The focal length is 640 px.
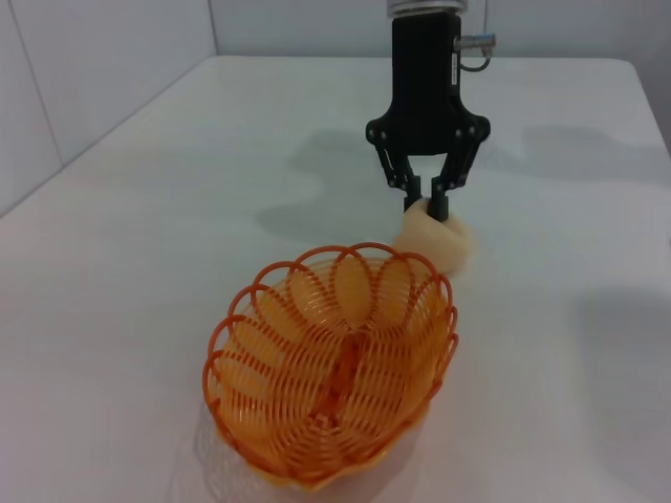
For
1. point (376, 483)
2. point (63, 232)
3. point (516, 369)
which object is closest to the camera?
point (376, 483)

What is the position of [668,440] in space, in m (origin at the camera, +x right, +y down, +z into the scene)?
(0.180, 0.099, 0.341)

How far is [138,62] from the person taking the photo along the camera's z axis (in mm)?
774

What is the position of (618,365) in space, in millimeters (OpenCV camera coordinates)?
(174, 67, 389)

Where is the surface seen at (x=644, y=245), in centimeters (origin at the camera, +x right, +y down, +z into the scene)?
(23.9, -0.6, 48.9)

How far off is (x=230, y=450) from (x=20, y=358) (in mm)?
171

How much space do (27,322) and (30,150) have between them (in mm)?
226

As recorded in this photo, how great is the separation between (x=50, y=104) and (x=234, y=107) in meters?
0.22

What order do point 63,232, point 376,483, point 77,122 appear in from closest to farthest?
1. point 376,483
2. point 63,232
3. point 77,122

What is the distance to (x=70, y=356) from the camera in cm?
42.5

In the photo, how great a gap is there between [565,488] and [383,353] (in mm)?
124

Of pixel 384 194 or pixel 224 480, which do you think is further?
pixel 384 194

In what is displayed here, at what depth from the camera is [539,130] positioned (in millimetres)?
673

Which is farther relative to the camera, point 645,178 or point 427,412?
point 645,178

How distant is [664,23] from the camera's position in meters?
0.81

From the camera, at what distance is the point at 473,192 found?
575 millimetres

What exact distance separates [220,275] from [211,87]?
0.43 meters

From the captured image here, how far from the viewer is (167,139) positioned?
0.71 meters

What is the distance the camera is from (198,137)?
71.4 cm

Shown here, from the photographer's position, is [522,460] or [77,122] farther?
[77,122]

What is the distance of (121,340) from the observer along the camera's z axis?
0.44 m

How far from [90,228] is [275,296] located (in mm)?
240

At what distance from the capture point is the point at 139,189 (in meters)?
0.62
